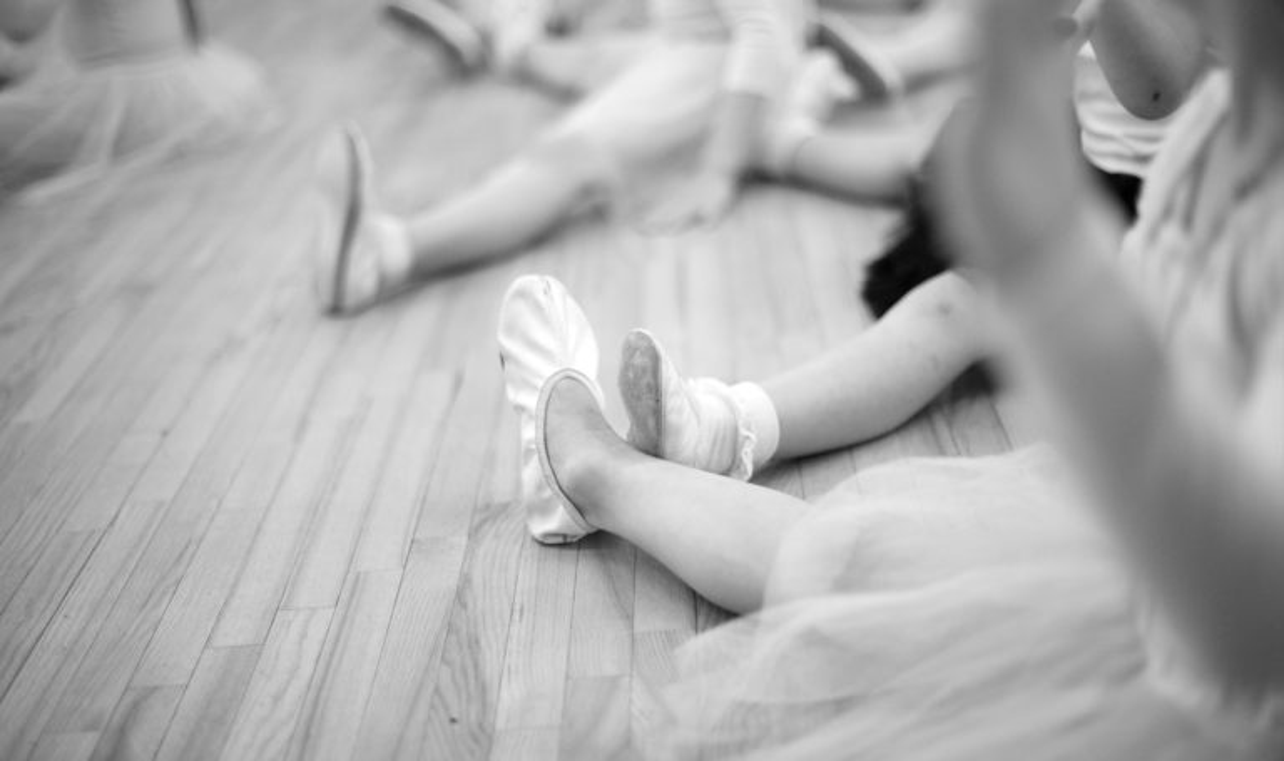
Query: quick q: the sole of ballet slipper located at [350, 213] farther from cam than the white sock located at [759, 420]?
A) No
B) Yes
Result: B)
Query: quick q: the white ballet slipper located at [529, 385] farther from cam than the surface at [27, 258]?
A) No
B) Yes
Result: A)
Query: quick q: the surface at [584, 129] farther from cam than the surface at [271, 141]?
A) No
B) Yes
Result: A)
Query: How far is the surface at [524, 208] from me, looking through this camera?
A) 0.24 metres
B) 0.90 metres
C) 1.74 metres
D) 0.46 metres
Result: C)
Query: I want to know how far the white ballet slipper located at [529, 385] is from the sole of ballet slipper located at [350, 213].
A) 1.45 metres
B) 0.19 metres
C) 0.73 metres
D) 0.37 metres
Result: D)
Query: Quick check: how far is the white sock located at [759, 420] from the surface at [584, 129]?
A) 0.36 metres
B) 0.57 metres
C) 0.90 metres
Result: B)
